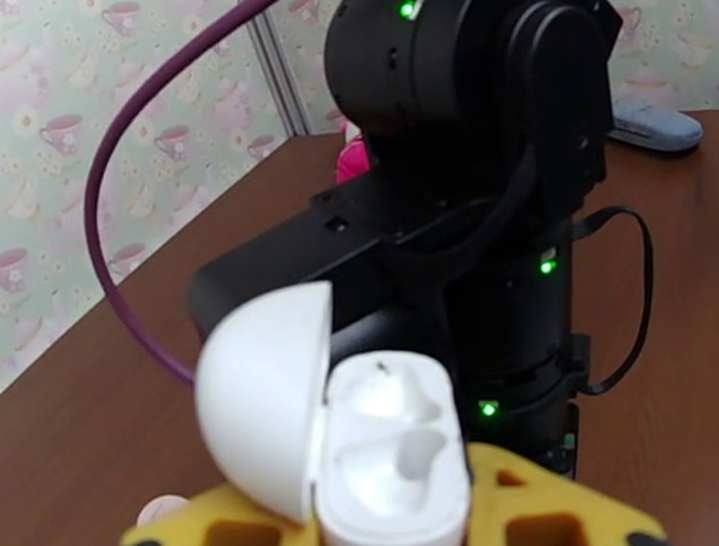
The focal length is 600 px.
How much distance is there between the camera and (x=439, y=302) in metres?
0.164

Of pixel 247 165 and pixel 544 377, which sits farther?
pixel 247 165

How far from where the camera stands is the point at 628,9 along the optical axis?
0.654 metres

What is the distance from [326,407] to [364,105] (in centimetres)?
10.9

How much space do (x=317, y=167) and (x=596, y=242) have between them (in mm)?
455

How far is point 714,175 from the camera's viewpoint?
506mm

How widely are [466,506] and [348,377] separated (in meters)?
0.027

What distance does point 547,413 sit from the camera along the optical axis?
211 millimetres

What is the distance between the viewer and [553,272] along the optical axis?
0.589 ft

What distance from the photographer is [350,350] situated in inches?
6.11

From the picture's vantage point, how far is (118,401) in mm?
534

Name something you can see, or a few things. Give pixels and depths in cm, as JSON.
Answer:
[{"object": "white charging case", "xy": [395, 475], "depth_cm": 7.4}]

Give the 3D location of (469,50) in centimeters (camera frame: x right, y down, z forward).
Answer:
(2.6, -5.2, 13.4)

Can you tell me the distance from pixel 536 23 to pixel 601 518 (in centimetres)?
11.0

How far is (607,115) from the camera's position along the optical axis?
0.151 m

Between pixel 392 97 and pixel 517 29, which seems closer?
pixel 517 29

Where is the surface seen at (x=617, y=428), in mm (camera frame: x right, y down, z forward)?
(159, 102, 340)

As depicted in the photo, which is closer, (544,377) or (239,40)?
(544,377)
